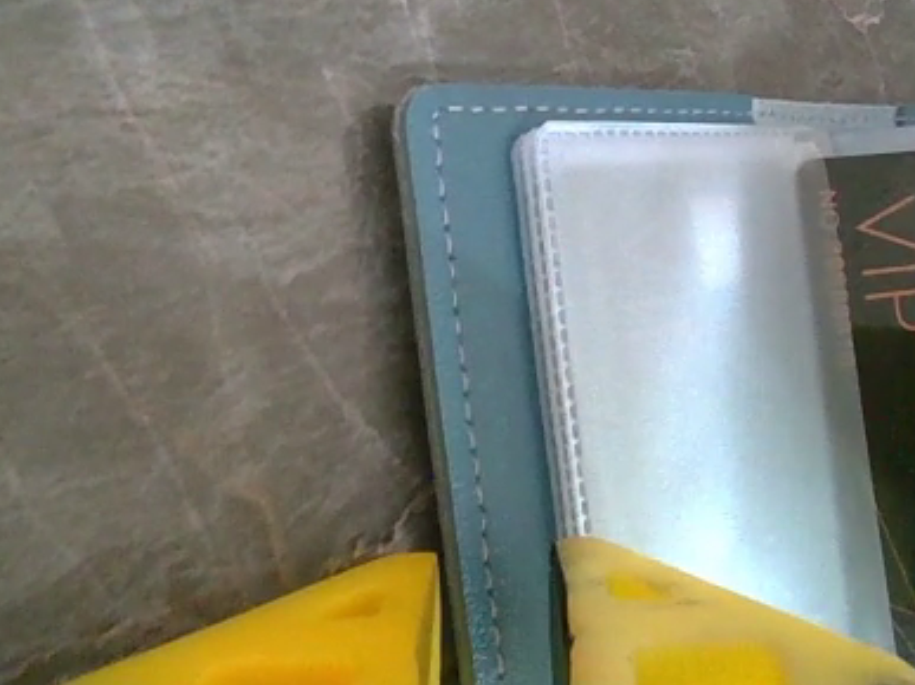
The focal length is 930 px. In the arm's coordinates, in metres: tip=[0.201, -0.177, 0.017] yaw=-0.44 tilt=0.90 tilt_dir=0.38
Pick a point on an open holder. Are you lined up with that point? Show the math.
Open holder: pixel (464, 364)
Spot straight below the gripper: (486, 585)
Gap right in the image ≈ -0.003 m
Gap up in the image ≈ 0.023 m
Image right, in the arm's axes = (cos(yaw), sin(yaw)) = (cos(-0.44), sin(-0.44)) = (0.905, -0.426)
Image up, in the arm's axes = (-sin(yaw), cos(yaw)) = (0.426, 0.905)
Move = gap right · image right + gap up · image up = -0.003 · (0.905, -0.426) + 0.023 · (0.426, 0.905) = (0.007, 0.022) m
Goal = tip + move = (0.201, -0.177) + (0.007, 0.022) = (0.208, -0.155) m
Length of the move = √(0.007² + 0.022²) = 0.023 m
Lined up (within 0.02 m)? 0.023 ≥ 0.02, so no
